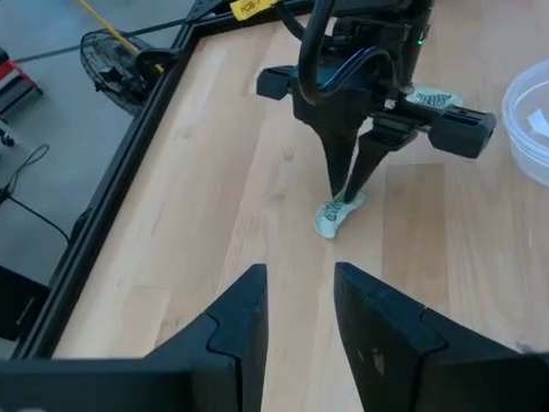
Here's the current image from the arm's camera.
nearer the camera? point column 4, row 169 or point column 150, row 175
Point column 150, row 175.

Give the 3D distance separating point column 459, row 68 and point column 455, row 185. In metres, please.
0.147m.

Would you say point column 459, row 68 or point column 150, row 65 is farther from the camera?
Point column 150, row 65.

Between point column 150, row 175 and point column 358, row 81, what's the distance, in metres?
0.299m.

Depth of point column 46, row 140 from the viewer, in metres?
2.380m.

